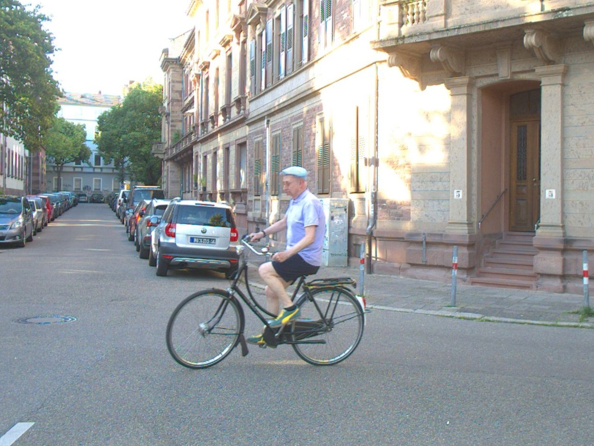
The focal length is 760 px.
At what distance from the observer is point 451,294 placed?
538 inches

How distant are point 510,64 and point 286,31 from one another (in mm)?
11898

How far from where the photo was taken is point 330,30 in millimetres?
20760

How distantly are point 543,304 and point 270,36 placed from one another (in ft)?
56.8

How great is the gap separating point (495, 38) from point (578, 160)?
2.72m

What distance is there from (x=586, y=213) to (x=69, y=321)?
9.34m

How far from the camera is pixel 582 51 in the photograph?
1385cm

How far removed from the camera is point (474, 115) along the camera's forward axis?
15.4 metres

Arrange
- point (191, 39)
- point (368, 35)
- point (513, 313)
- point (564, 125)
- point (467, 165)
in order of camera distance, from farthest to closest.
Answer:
1. point (191, 39)
2. point (368, 35)
3. point (467, 165)
4. point (564, 125)
5. point (513, 313)

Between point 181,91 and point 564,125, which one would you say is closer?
point 564,125

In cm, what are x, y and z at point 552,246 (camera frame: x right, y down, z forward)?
(473, 40, 1416)

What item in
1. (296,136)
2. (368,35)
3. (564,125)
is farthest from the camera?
(296,136)

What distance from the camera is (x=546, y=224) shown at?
14291mm

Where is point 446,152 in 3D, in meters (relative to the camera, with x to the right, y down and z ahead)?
(3.11, -1.40, 15.85)

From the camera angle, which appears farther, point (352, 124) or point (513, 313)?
point (352, 124)

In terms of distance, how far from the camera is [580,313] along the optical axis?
38.3ft

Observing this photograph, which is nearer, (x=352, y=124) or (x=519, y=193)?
(x=519, y=193)

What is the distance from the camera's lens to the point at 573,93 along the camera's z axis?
1397cm

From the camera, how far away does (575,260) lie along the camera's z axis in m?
14.0

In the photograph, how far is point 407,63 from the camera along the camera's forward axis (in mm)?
15747

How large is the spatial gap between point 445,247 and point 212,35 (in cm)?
2772

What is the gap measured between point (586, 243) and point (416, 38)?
490cm

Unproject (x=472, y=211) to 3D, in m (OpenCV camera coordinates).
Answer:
(3.58, -0.24, 15.53)
